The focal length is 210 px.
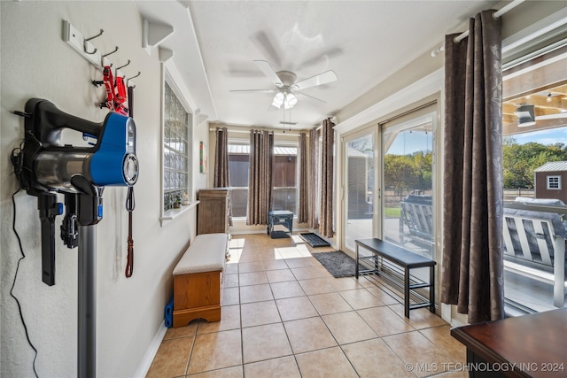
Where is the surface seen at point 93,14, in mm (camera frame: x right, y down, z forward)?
(-825, -758, 929)

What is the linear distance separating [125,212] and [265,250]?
2.91 m

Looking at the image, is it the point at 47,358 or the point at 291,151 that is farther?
the point at 291,151

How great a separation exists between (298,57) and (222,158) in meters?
3.03

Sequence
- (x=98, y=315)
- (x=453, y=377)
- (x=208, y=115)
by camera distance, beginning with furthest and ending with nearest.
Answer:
(x=208, y=115) → (x=453, y=377) → (x=98, y=315)

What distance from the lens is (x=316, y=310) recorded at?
6.92 feet

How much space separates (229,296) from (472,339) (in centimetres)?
218

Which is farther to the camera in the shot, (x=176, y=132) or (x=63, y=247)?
(x=176, y=132)

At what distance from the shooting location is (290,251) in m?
3.83

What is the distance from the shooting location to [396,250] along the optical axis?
2.36 metres

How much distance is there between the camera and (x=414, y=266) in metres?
1.98

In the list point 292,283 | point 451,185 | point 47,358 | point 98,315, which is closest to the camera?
point 47,358

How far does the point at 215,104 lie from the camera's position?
3.55 metres

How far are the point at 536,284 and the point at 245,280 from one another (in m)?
2.64

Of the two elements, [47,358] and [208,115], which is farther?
[208,115]

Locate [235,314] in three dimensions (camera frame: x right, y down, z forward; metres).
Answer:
(-0.46, 1.20, 2.04)

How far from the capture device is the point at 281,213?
15.6 ft

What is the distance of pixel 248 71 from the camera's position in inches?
98.1

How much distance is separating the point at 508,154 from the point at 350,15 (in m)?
1.59

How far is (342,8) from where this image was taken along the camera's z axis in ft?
5.12

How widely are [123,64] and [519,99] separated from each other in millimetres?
2620

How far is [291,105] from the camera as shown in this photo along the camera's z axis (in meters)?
2.78

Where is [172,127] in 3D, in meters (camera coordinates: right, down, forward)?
(-1.17, -0.65, 2.25)
